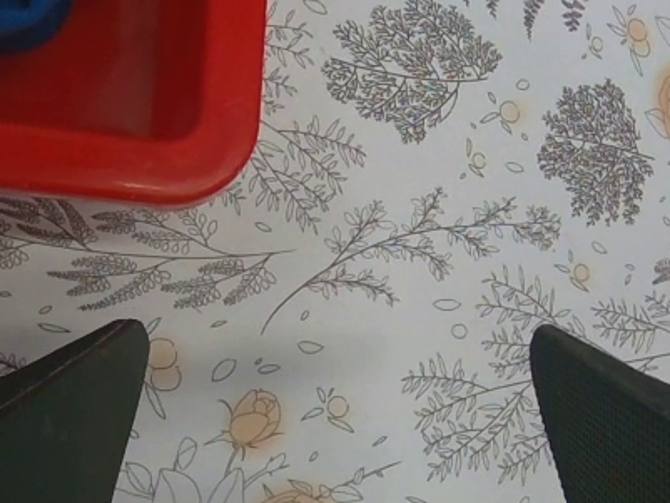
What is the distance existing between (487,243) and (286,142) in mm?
87

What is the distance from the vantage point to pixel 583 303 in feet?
0.88

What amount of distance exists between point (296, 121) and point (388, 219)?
0.05 metres

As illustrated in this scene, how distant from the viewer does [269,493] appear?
0.22 meters

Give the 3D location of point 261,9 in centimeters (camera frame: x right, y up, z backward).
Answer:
(-1.7, 5.5, -14.9)

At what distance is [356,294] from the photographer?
23.5 centimetres

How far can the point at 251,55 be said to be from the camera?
0.482 ft

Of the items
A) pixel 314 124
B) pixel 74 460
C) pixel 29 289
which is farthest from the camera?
pixel 314 124

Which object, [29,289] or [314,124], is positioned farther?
[314,124]

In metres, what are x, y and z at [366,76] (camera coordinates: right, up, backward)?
(0.012, 0.065, -0.244)

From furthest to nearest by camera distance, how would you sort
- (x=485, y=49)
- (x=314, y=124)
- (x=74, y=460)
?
(x=485, y=49) > (x=314, y=124) > (x=74, y=460)

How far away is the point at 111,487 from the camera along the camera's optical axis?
0.13 m

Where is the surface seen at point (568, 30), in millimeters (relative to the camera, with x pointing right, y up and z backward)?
(99, 94, -277)

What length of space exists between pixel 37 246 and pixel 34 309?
0.02 meters

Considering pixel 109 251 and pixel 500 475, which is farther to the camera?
pixel 500 475

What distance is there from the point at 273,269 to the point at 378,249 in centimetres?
4.0

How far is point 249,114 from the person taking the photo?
0.478 feet

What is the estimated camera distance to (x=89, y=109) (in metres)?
0.21

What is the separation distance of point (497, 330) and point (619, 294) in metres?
0.06

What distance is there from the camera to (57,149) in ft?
0.43

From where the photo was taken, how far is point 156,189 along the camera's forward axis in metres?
0.14

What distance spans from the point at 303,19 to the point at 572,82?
0.388ft

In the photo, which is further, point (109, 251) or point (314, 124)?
point (314, 124)
